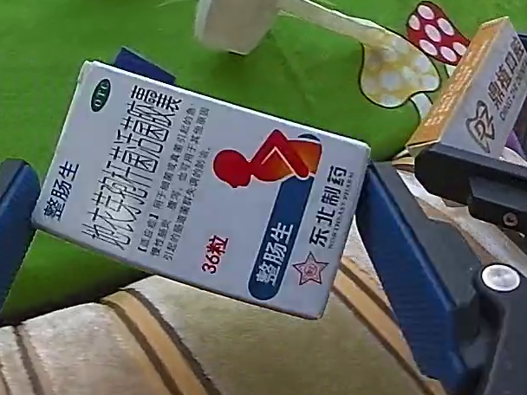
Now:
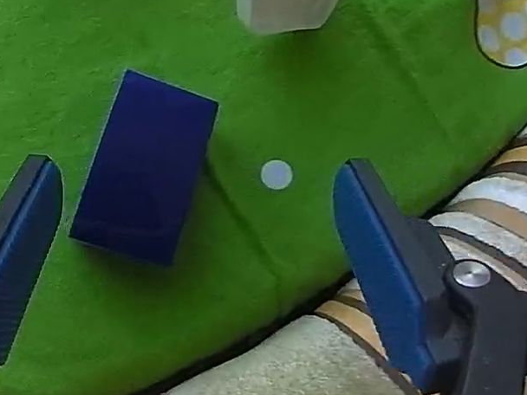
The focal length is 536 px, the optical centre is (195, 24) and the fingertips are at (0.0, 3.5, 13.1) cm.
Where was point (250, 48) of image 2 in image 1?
[199, 59]
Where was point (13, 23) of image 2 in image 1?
[44, 14]
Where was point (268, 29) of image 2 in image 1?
[212, 47]
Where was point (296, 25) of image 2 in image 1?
[231, 48]
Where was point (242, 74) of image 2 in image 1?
[190, 74]
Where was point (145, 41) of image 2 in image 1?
[131, 42]
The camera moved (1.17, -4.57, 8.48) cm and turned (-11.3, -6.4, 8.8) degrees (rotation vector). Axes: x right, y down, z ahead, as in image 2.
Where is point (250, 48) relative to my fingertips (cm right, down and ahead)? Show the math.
In image 1: (199, 59)
Lens distortion: small
Without the rotation = (199, 59) rotated by (11.3, 6.4, -8.8) degrees = (257, -53)
Shift in y = -53 − 48 = -101 px
Pixels from centre = -53 − 24 = -77 px
Depth = (focal length × move down − pixels from centre × move ahead) / shift = (536 × (-4.57) − (-77) × 8.48) / (-101) = (-2449.52 − (-652.96)) / (-101) = -1796.56 / (-101) = 17.8 cm
Right of the camera = (x − centre x) × depth / focal length = (250 − 195) × 17.8 / 536 = 1.8 cm
Down from the camera = (y − centre y) × depth / focal length = (48 − 24) × 17.8 / 536 = 0.8 cm
Offset = (right, down, depth) − fingertips = (1.8, 0.8, 17.8) − (0.0, 3.5, 13.1) = (1.8, -2.7, 4.7) cm
If I closed now, would that point be between the fingertips? no
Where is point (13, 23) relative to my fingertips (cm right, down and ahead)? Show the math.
In image 1: (44, 14)
Lens distortion: small
Without the rotation = (44, 14) rotated by (11.3, 6.4, -8.8) degrees = (97, -73)
Shift in y = -73 − 23 = -96 px
Pixels from centre = -73 − 24 = -97 px
Depth = (focal length × move down − pixels from centre × move ahead) / shift = (536 × (-4.57) − (-97) × 8.48) / (-96) = (-2449.52 − (-822.56)) / (-96) = -1626.96 / (-96) = 16.9 cm
Right of the camera ≈ -6.0 cm
Down from the camera ≈ 0.0 cm
Offset = (right, down, depth) − fingertips = (-6.0, 0.0, 16.9) − (0.0, 3.5, 13.1) = (-6.0, -3.5, 3.8) cm
If I closed now, would that point be between the fingertips? no
